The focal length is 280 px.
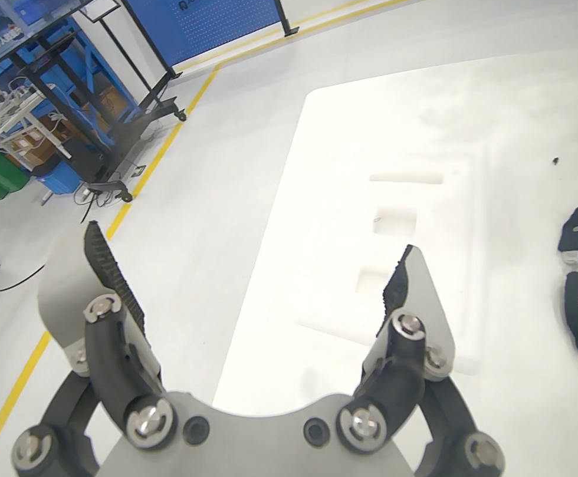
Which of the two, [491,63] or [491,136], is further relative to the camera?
[491,63]

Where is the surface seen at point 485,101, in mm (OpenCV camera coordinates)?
(350, -245, 516)

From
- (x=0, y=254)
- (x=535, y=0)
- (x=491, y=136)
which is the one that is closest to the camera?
(x=491, y=136)

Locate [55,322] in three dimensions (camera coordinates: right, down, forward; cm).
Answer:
(-7.1, 2.6, 7.7)

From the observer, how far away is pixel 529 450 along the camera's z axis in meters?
0.239

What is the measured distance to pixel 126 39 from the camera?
274.3 cm

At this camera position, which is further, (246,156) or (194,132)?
(194,132)

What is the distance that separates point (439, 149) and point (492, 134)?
12.4 cm

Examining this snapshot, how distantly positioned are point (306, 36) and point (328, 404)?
312.7 cm

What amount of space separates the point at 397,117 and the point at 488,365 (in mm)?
446

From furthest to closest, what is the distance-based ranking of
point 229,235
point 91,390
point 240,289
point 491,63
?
point 229,235 > point 240,289 > point 491,63 > point 91,390

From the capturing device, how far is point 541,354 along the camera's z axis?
11.06 inches

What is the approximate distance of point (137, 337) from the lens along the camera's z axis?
0.268 ft

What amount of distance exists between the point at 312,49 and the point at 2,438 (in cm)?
320.0

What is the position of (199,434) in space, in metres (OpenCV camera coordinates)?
(-0.019, 0.043, 0.059)

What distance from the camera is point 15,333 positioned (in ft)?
4.807

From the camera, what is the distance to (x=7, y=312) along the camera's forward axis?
1.610 metres

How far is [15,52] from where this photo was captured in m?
1.423

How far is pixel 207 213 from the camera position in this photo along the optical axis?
1520 millimetres

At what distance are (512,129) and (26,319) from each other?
2.314m

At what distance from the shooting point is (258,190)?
149.1cm

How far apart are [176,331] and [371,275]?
40.09 inches

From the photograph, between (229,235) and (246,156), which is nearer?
(229,235)
